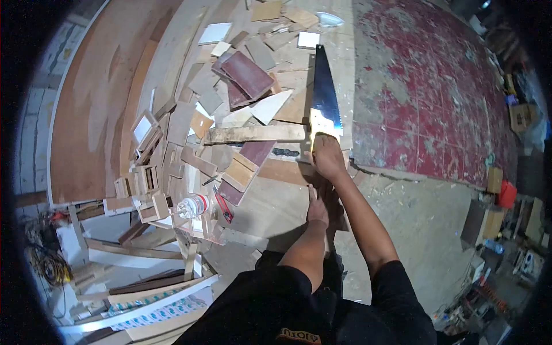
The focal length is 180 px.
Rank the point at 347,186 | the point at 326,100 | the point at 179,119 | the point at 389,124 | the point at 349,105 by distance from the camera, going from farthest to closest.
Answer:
the point at 389,124 > the point at 179,119 > the point at 349,105 > the point at 326,100 > the point at 347,186

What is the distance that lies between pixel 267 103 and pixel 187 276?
188.0 centimetres

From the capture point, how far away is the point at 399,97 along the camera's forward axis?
3.398ft

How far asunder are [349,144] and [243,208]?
44.5 centimetres

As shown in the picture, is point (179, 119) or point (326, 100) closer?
point (326, 100)

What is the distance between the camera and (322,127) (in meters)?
0.512

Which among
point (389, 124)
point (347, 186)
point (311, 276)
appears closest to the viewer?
point (311, 276)

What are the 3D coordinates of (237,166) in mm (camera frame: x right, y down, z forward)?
(-162, -42, 582)

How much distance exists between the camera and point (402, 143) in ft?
3.544

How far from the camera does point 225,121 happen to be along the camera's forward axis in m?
0.615

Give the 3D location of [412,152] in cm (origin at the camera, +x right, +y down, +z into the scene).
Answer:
(96.3, -20.0, 108.2)

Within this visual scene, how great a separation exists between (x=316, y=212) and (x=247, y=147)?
1.071 feet

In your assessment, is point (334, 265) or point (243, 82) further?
point (334, 265)

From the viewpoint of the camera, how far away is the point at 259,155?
609mm

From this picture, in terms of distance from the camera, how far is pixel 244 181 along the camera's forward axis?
0.580m

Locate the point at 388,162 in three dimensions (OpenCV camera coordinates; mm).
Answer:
(747, -119, 1122)

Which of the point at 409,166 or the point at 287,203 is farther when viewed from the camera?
the point at 409,166

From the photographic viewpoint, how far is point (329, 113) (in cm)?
51.2

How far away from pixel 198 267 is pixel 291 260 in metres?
1.776

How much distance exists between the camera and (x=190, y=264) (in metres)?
1.510

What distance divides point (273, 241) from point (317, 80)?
0.610 metres

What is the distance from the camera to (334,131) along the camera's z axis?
1.690 ft

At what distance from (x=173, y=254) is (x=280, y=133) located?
1.771 metres
